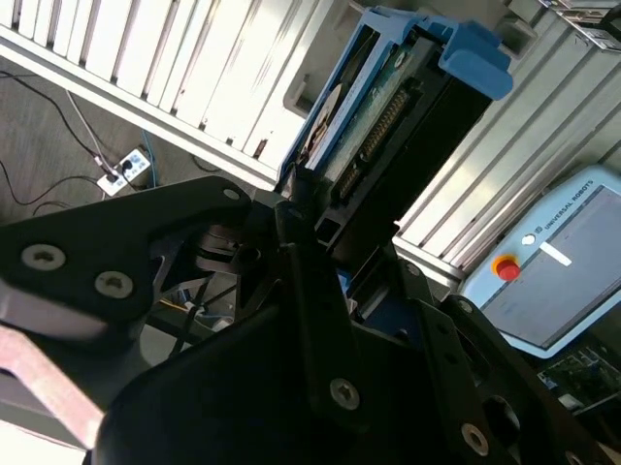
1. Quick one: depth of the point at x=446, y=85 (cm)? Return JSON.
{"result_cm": 11}
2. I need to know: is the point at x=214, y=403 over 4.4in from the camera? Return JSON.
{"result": false}
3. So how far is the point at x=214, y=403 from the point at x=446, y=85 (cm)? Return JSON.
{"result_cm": 10}
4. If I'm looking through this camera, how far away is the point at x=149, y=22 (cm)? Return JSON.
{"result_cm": 45}
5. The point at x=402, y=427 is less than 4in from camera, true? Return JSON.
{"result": true}
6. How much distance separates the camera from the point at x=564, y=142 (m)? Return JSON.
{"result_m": 0.50}
